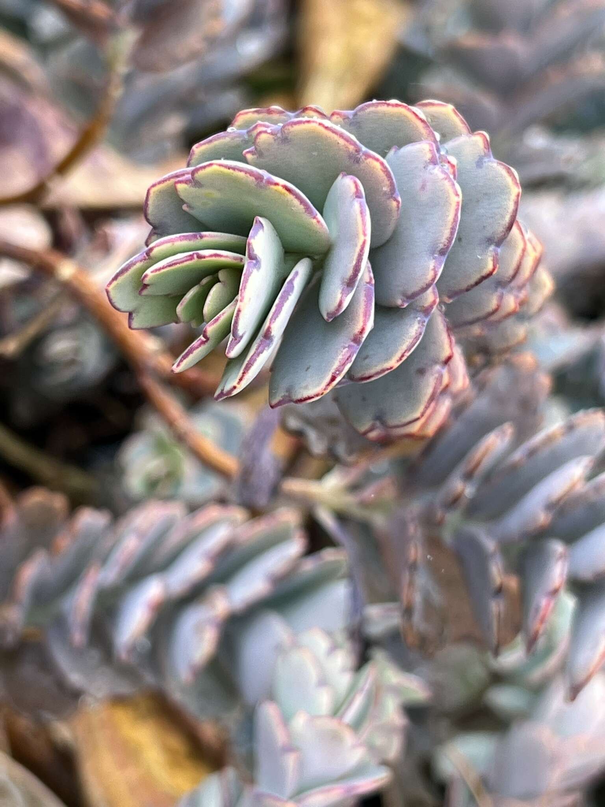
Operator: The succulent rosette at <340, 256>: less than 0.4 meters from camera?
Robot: yes
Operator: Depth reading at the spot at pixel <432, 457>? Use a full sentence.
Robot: The distance from the camera to the spot at pixel <432, 457> comes out to 0.23 meters.
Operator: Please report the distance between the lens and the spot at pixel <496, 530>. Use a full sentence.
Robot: Relative to the camera, the spot at pixel <496, 530> sits at a depth of 0.21 meters.
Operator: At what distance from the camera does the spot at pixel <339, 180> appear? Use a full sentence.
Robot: In camera coordinates, the spot at pixel <339, 180> has a depth of 0.17 meters.
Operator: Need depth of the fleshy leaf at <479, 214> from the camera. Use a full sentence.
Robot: Looking through the camera, the fleshy leaf at <479, 214> is about 0.18 meters away.
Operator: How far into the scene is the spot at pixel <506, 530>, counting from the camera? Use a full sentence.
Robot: From the viewpoint of this photo, the spot at pixel <506, 530> is 0.21 meters away.
